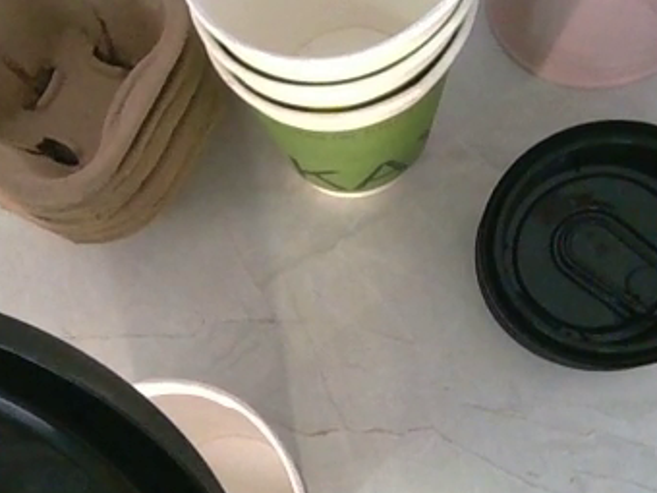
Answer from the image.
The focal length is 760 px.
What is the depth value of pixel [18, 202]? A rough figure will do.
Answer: 0.28 m.
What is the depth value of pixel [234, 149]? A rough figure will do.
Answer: 0.36 m.
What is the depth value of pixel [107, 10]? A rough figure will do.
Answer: 0.30 m.
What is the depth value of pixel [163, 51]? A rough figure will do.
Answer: 0.27 m.
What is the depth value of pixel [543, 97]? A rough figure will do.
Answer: 0.36 m.
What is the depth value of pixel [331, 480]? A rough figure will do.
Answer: 0.32 m.
